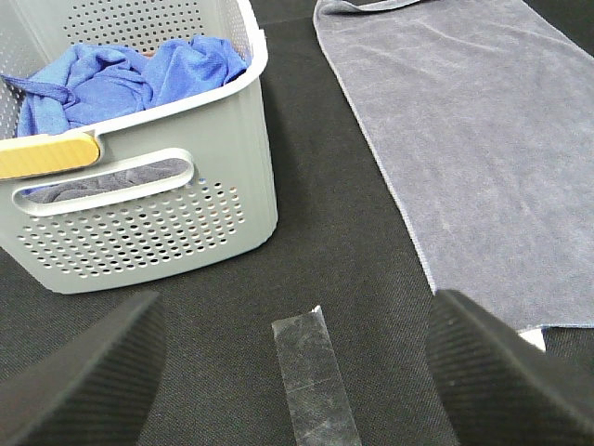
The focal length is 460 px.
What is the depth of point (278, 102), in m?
0.583
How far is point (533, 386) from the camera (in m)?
0.075
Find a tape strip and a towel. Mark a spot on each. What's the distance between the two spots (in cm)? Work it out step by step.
Tape strip: at (314, 375), depth ≈ 35.4 cm
Towel: at (473, 158), depth ≈ 48.8 cm
Gap across the image ≈ 25.1 cm
Depth gap = 48.8 - 35.4 = 13.4 cm
Straight-line distance = sqrt(gap across the image^2 + depth gap^2) = sqrt(25.1^2 + 13.4^2) = 28.5 cm
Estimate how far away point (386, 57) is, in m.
0.623
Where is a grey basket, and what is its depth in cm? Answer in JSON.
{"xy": [148, 224], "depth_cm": 36.0}
